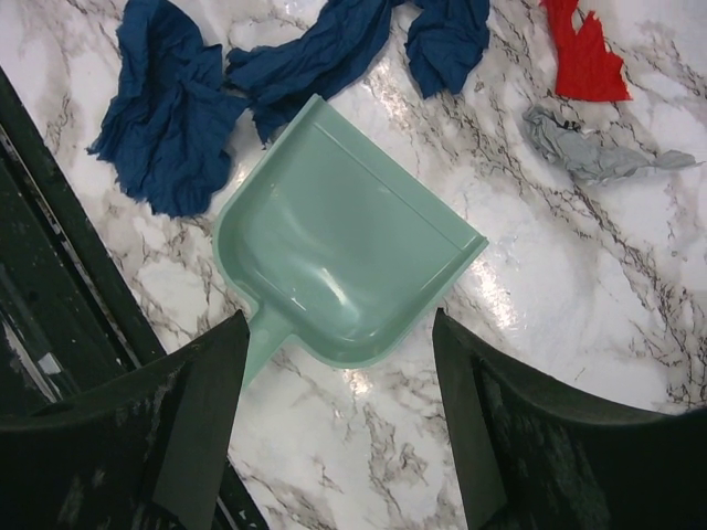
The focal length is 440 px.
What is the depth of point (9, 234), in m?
0.31
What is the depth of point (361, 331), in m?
0.29
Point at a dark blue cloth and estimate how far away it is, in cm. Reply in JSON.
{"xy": [165, 110], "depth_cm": 27.7}
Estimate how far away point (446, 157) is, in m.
0.28
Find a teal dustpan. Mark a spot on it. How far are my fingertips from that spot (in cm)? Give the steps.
Where the fingertips would meet: pixel (338, 324), depth ~ 14.9 cm
Teal dustpan: pixel (344, 248), depth ~ 29.0 cm
Forward = object depth - fingertip depth = 29.0 - 14.9 = 14.1 cm
Right of the fingertips ~ -0.2 cm
Down from the fingertips ~ -3.2 cm
Distance = sqrt(forward**2 + right**2 + down**2) = sqrt(14.1**2 + (-0.2)**2 + (-3.2)**2) = 14.5 cm
